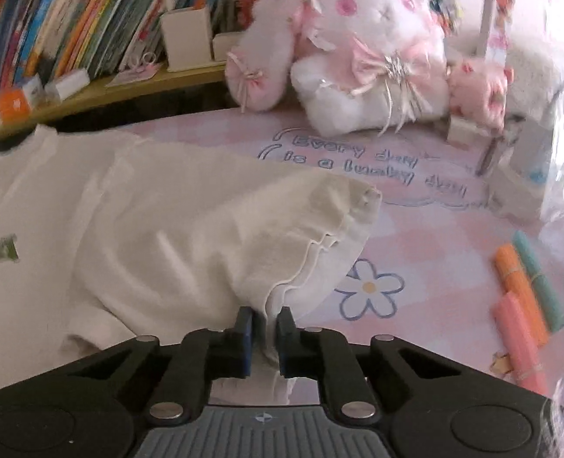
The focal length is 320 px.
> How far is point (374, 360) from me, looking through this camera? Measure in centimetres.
about 8.2 centimetres
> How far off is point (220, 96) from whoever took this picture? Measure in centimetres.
about 38.9 centimetres
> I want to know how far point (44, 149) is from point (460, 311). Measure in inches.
about 16.7 inches
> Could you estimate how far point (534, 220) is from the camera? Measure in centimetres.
about 20.5 centimetres
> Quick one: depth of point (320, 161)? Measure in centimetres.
about 26.7 centimetres
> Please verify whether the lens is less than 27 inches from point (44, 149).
yes
